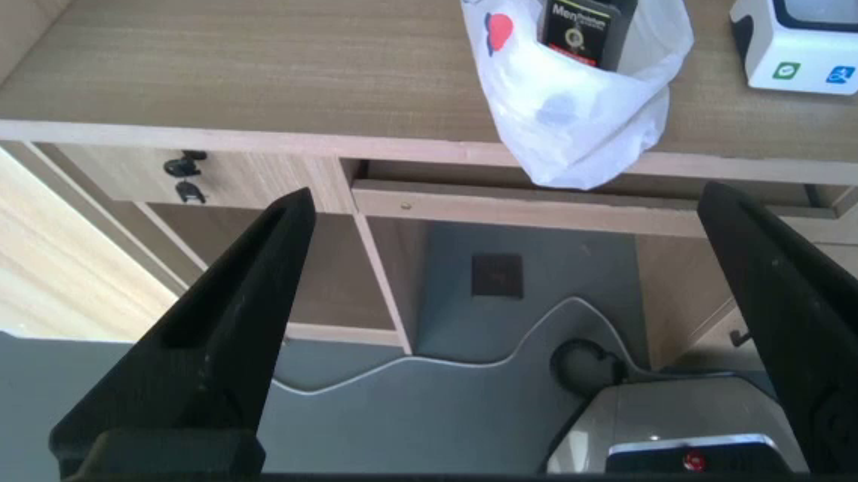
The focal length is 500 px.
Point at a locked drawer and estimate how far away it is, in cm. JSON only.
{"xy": [145, 175], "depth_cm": 51.0}
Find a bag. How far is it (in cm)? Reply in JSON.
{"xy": [576, 113], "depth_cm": 33.2}
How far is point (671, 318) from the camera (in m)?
0.875
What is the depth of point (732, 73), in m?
0.450
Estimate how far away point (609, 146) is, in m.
0.371
